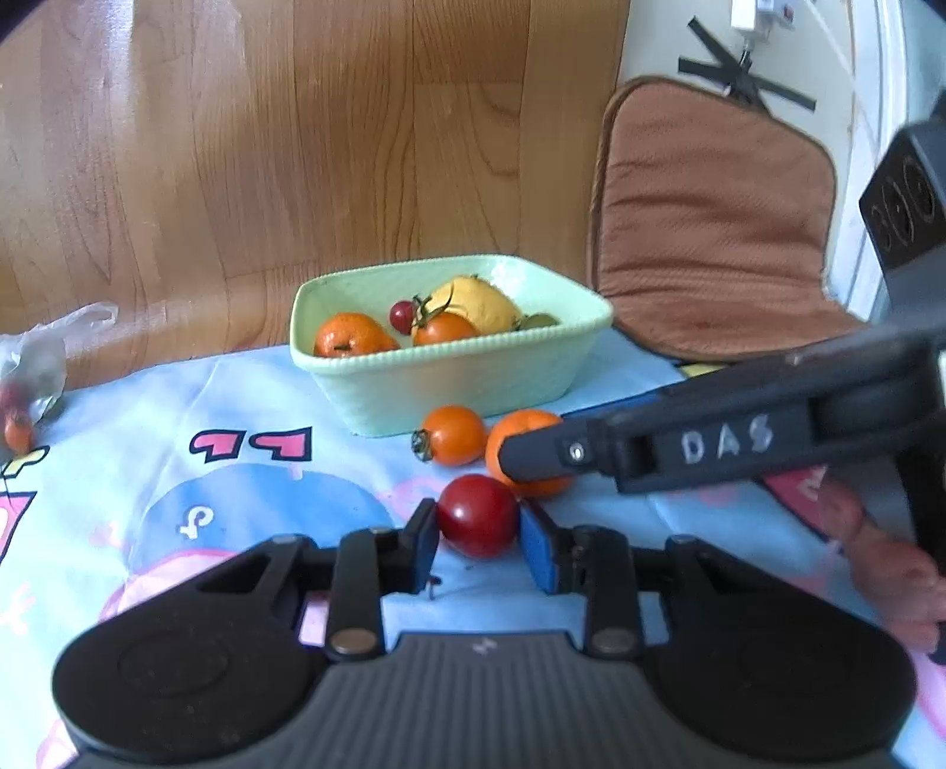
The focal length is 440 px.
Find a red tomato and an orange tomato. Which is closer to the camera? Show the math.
Red tomato: pixel (478, 515), depth ≈ 13.8 cm
Orange tomato: pixel (453, 435), depth ≈ 19.3 cm
Comparison: 13.8 < 19.3
Closer to the camera: red tomato
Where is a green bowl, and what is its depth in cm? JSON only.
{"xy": [462, 379], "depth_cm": 20.7}
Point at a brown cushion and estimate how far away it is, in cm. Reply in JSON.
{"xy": [710, 225], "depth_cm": 38.4}
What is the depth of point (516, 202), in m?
0.36
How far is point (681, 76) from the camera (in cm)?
30.5
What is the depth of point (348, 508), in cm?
18.0
